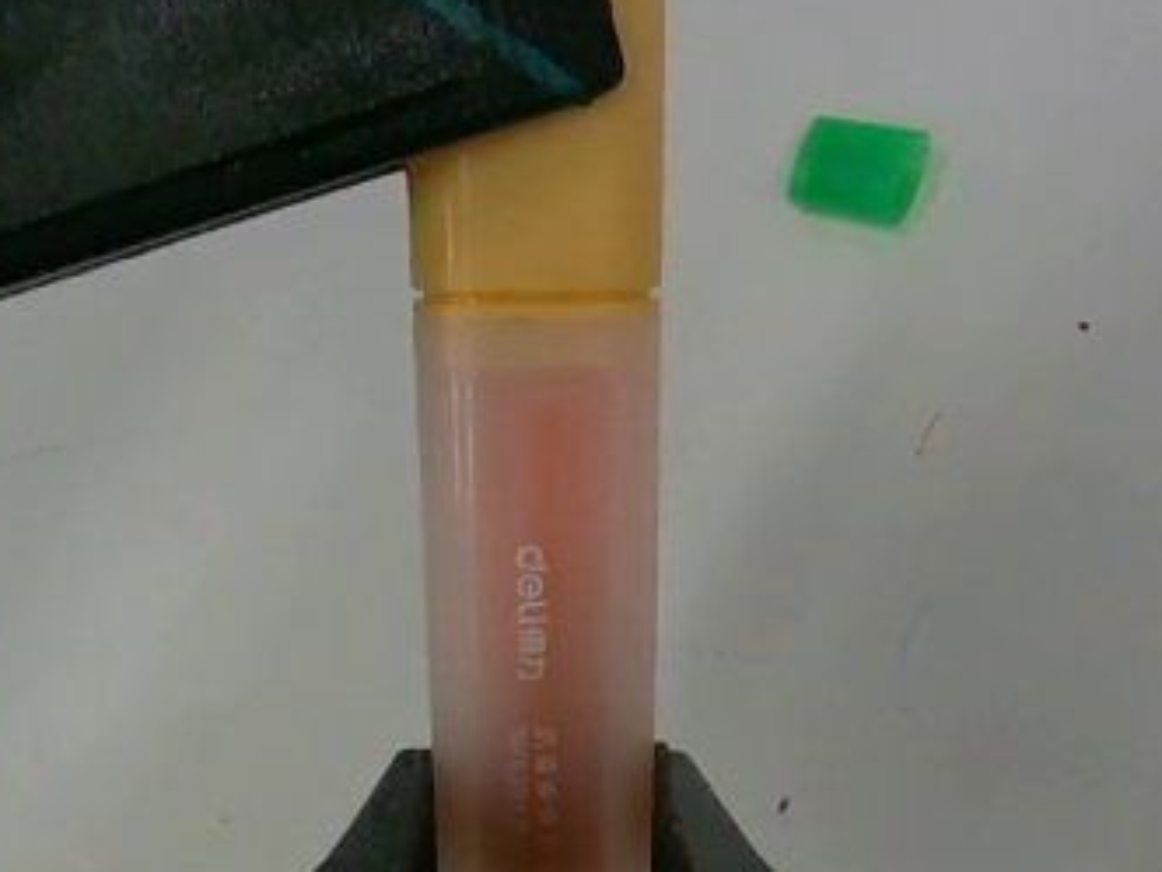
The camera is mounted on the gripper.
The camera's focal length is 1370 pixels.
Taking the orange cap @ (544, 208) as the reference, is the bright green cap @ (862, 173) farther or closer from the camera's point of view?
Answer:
farther
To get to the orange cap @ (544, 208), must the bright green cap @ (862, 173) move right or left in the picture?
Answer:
left
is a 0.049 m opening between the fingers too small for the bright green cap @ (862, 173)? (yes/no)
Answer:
no
